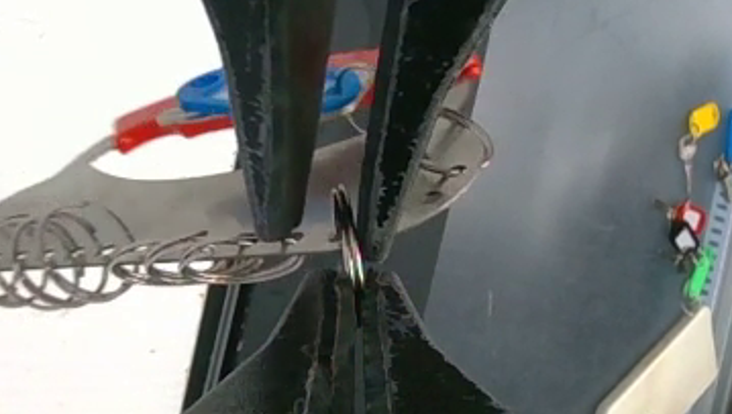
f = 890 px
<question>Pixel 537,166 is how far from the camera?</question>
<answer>59.4 cm</answer>
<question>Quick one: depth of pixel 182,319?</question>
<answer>42.6 cm</answer>
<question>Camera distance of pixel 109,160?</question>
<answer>38.7 cm</answer>
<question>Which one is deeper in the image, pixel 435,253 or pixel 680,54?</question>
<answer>pixel 680,54</answer>
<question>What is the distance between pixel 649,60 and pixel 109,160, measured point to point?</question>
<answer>44.0 cm</answer>
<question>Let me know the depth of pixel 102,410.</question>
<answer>40.5 cm</answer>
